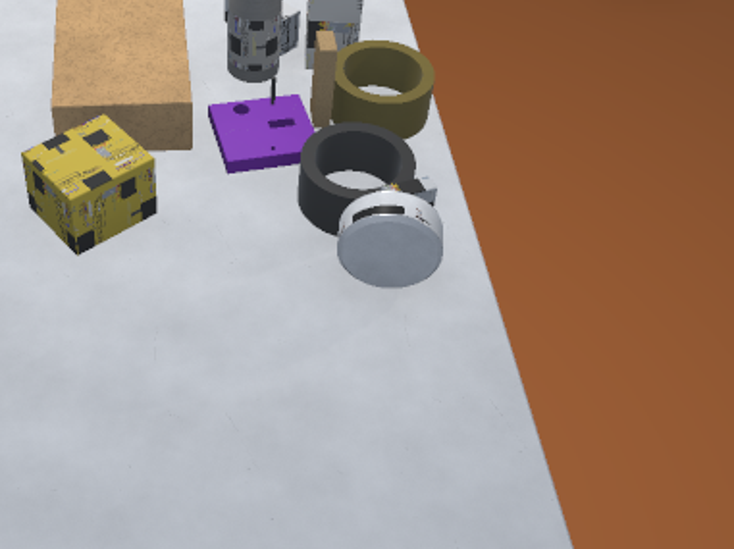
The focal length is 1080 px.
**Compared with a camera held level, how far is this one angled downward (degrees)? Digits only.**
47

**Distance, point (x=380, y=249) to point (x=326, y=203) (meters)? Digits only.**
0.079

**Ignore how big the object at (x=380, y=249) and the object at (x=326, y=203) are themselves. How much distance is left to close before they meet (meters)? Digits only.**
0.021

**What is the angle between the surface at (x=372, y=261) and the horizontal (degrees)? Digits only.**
90

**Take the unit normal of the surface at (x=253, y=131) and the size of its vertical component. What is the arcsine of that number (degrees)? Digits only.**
90

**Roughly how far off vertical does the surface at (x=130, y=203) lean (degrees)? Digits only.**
0

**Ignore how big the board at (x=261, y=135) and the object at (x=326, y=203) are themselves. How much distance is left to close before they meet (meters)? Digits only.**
0.007

